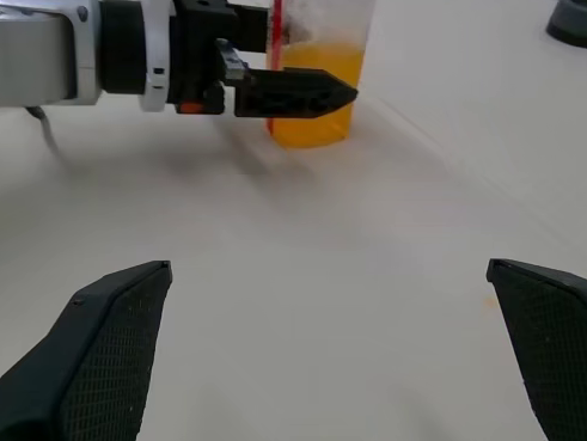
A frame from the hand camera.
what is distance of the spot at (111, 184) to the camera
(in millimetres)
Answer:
268 millimetres.
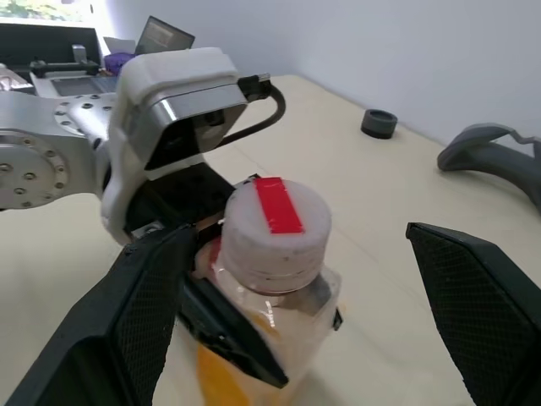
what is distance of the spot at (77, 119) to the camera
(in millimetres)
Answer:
200 millimetres.
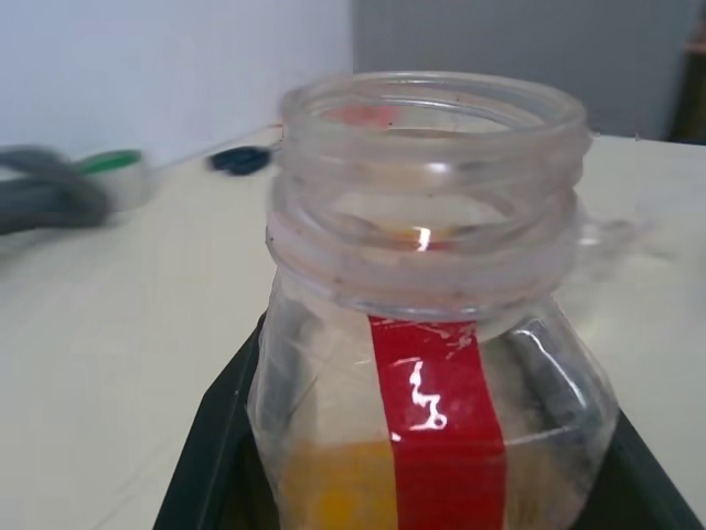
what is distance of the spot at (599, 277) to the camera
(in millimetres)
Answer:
310 millimetres.
